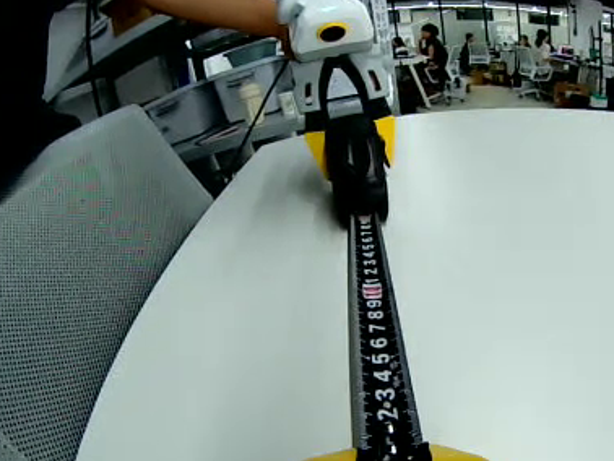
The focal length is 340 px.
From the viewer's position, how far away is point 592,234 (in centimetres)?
19.4

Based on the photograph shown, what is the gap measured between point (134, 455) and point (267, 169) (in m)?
0.43

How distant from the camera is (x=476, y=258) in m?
0.21

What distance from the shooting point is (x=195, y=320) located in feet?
0.78

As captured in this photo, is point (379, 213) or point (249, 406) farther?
point (379, 213)

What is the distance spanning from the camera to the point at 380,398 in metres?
0.13

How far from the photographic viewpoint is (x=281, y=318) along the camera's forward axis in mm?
211

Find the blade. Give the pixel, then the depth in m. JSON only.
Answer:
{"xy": [377, 323], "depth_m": 0.169}

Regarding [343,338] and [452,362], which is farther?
[343,338]

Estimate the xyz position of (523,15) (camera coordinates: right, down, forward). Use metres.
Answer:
(3.440, -4.161, 4.424)

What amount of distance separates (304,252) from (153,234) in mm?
214

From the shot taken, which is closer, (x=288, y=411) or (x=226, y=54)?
(x=288, y=411)

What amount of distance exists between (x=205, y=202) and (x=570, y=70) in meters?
5.18

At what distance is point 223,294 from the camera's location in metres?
0.26

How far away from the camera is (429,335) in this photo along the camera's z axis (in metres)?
0.16

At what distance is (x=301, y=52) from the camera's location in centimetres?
29.3

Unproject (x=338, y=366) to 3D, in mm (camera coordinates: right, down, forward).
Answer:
(14, 69, 165)

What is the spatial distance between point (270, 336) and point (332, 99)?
1.20 m
